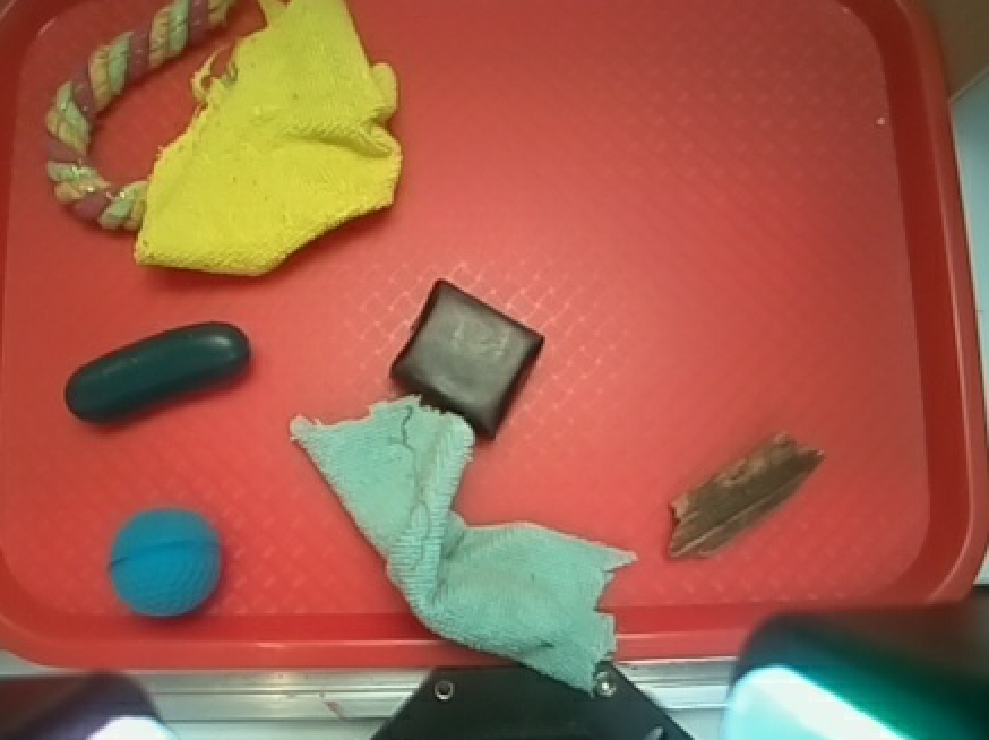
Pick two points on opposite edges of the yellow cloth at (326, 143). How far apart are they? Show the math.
True size ≈ 7.9 cm
Endpoints: (195, 115), (400, 160)
Size in pixels = √((400 - 195)² + (160 - 115)²) = 210 px
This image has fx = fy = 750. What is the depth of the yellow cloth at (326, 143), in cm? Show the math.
Distance = focal length · true size / size in pixels = 750 · 7.9 / 210 = 28.2 cm
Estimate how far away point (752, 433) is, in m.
0.29
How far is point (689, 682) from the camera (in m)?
0.28
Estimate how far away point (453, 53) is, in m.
0.30
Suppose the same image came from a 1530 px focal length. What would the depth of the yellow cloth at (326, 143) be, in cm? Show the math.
Distance = focal length · true size / size in pixels = 1530 · 7.9 / 210 = 57.6 cm
